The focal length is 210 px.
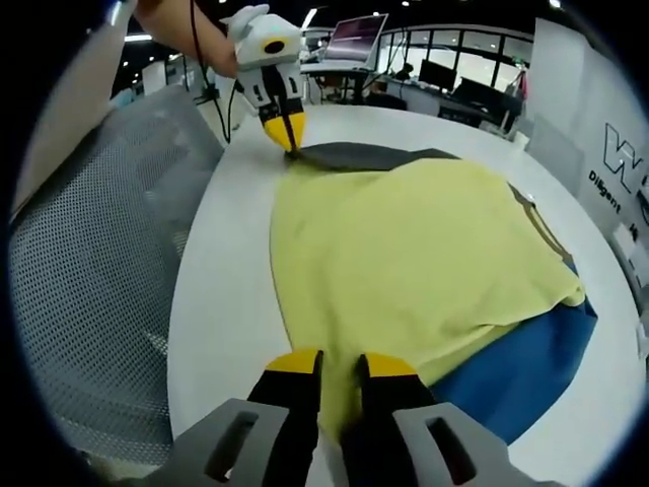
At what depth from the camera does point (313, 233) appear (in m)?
0.18

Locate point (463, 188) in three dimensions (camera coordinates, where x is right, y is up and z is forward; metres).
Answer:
(0.177, 0.092, 0.253)

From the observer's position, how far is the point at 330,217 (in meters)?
0.20

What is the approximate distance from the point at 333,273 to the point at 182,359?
13.0cm

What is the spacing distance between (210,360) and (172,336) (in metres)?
0.04

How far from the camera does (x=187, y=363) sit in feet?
0.34

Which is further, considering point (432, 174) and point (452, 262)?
point (432, 174)

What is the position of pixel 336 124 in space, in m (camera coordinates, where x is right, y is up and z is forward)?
(-0.002, 0.270, 0.389)

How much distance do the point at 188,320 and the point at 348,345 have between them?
0.384ft

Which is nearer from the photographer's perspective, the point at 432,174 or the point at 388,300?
the point at 388,300

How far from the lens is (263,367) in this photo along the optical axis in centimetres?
11.3

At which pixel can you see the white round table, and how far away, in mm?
(223,284), 148 mm

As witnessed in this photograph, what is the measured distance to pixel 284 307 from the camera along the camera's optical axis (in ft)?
0.46

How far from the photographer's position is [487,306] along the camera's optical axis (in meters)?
0.14

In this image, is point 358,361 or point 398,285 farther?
point 398,285

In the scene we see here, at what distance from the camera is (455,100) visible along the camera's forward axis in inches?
60.53

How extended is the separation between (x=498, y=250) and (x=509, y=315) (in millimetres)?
82

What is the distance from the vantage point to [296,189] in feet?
0.74

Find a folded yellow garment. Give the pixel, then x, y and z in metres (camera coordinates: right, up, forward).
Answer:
[417, 254], at (0.069, 0.000, 0.175)

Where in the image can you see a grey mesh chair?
(91, 264)
